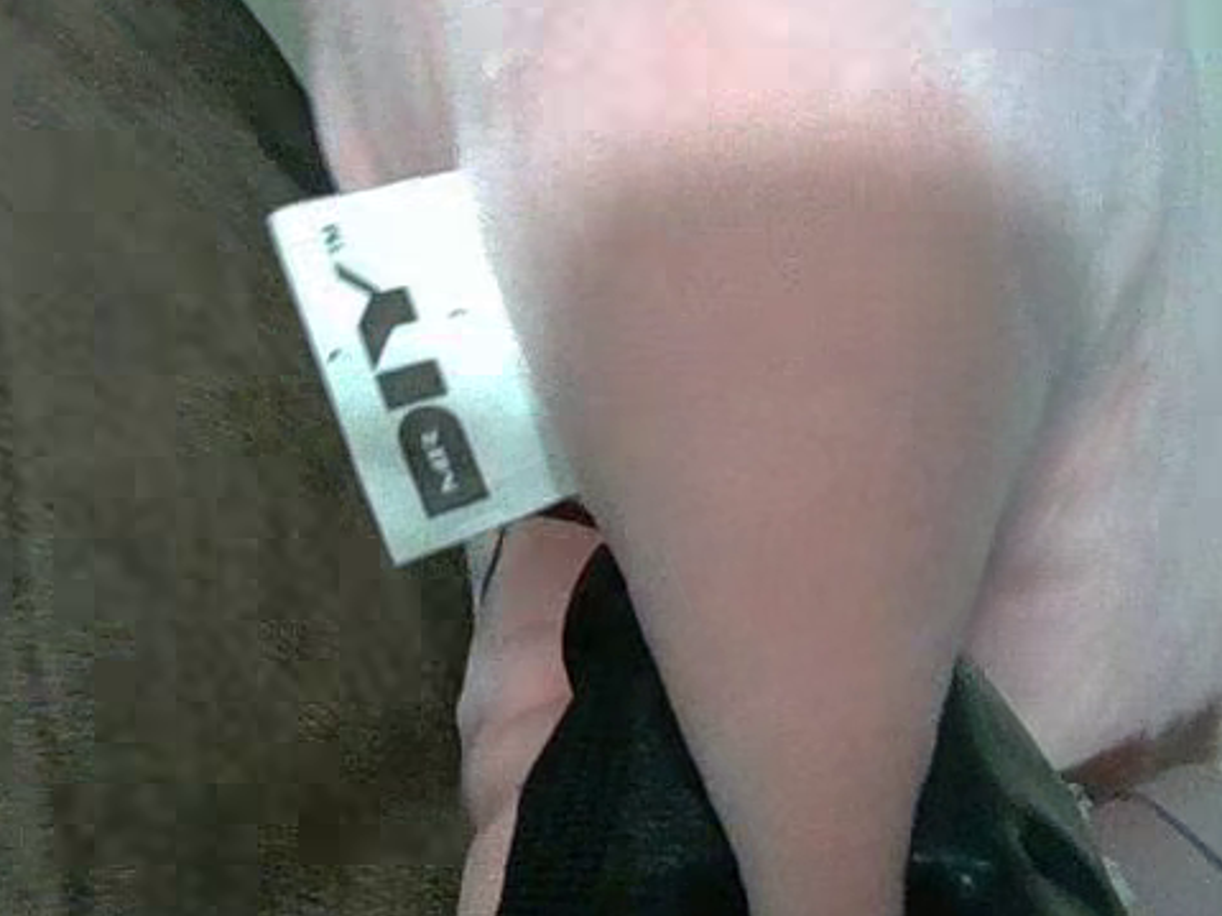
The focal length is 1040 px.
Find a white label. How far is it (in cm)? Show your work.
Pixel: (396, 292)
Opposite edges: (364, 191), (485, 532)
Size in pixels = √((485 − 364)² + (532 − 191)²) = 362 px
Physical size ≈ 2.7 cm
Distance from the camera = focal length × physical size ÷ size in pixels = 1040 × 2.7 ÷ 362 = 7.8 cm
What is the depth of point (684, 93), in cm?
6.1
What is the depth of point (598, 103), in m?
0.064
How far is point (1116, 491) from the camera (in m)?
0.110
